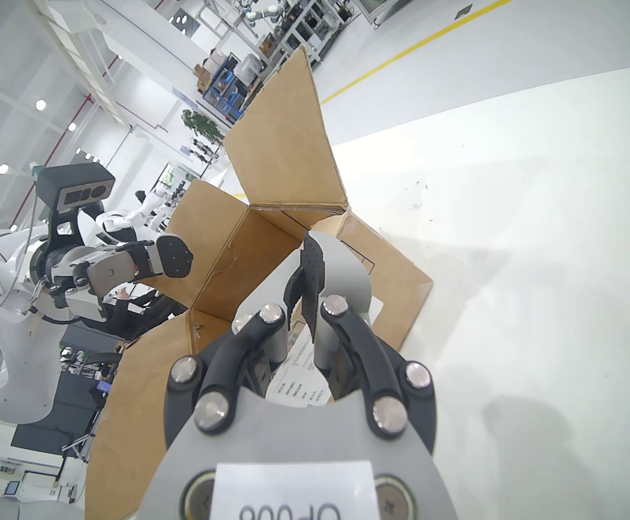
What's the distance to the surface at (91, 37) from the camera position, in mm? roughly 4453 mm
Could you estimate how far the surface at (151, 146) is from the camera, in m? roughly 6.553 m
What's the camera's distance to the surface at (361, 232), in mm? roughly 216 mm
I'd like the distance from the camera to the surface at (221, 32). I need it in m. roughly 4.602 m
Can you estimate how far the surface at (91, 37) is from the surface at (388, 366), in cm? roughly 784.0 cm
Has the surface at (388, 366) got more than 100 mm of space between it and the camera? nope
